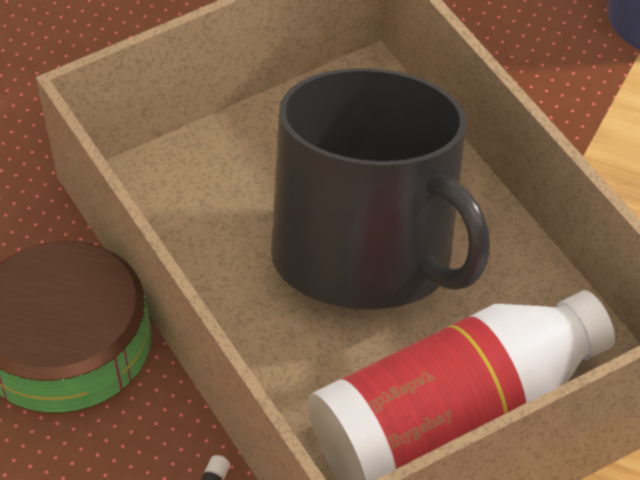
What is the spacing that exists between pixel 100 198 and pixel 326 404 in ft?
0.57

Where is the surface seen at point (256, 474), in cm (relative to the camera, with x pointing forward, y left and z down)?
(96.4, 2.9, 10.9)

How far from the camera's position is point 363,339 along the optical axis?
1.01 m

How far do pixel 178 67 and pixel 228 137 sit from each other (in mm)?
50

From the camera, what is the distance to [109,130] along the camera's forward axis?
1.08m

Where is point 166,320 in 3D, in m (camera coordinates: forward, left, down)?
(1.000, 0.074, 0.039)

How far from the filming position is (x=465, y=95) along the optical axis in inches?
42.08

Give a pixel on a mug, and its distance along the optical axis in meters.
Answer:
(372,207), 0.959 meters

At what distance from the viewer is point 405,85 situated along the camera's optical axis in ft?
3.34

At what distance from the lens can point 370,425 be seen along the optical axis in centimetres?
91.5

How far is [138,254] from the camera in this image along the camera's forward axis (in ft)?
3.26

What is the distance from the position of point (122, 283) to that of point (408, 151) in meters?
0.16

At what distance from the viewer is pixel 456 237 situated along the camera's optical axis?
1051mm

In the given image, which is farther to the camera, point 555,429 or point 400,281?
point 400,281

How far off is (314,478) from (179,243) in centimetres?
21.8

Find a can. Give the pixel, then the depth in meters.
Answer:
[69, 326], 0.985 meters

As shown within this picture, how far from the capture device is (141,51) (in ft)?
3.46

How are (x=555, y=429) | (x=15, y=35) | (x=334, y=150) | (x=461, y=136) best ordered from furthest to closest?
(x=15, y=35) > (x=334, y=150) > (x=461, y=136) > (x=555, y=429)
